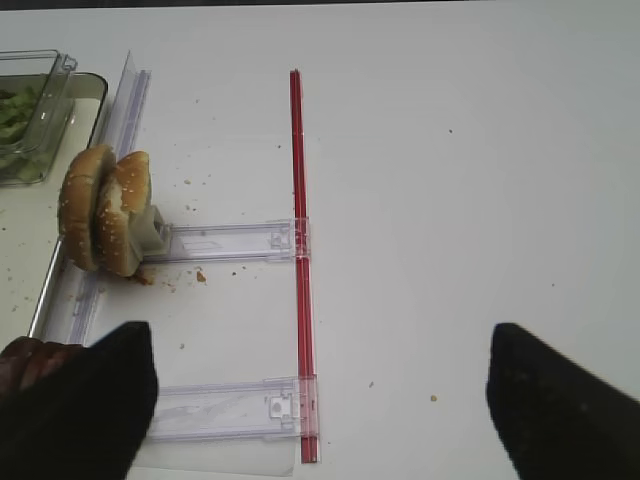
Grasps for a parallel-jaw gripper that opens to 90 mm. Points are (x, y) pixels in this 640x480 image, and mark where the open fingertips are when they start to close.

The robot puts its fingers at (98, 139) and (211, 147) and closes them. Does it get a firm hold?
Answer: No

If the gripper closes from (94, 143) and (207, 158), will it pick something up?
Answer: No

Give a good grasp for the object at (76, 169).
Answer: [[55, 195], [176, 213]]

